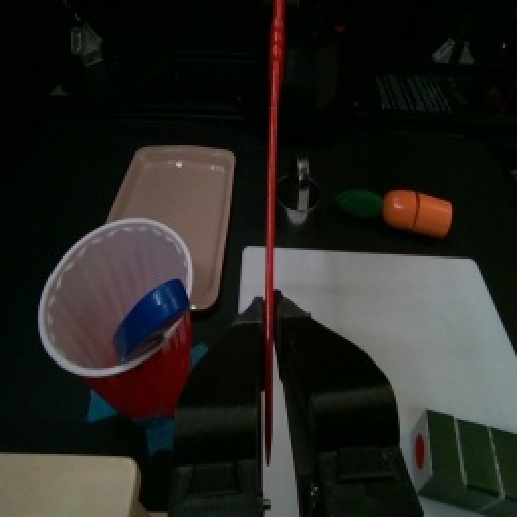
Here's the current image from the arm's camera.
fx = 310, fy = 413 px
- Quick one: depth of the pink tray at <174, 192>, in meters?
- 0.376 m.
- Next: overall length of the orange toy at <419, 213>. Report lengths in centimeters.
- 12.0 cm.
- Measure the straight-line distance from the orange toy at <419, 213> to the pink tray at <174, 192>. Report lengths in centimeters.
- 27.7 cm.
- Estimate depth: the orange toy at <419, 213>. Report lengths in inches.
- 12.9 in.
